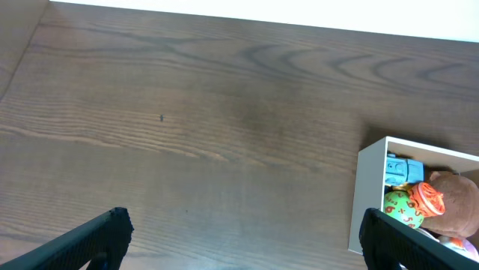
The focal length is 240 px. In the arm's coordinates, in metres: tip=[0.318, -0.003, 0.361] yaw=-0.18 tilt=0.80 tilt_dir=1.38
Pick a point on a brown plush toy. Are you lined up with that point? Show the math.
Brown plush toy: at (456, 224)
Going straight down, the gripper lands at: (237, 221)
Error right in the picture ≈ 0.338 m
Error up in the picture ≈ -0.002 m
Picture right, in the arm's axes = (cos(yaw), sin(yaw)) = (cos(-0.18), sin(-0.18)) = (0.984, -0.179)
Picture up, in the arm's axes = (-sin(yaw), cos(yaw)) = (0.179, 0.984)
Move = error right · picture right + error up · picture up = 0.338 · (0.984, -0.179) + (-0.002) · (0.179, 0.984) = (0.332, -0.062) m
Target = tip + move = (0.318, -0.003) + (0.332, -0.062) = (0.650, -0.065) m
Distance to move = √(0.332² + (-0.062)²) = 0.338 m
Lined up (within 0.02 m)? 0.338 ≥ 0.02, so no
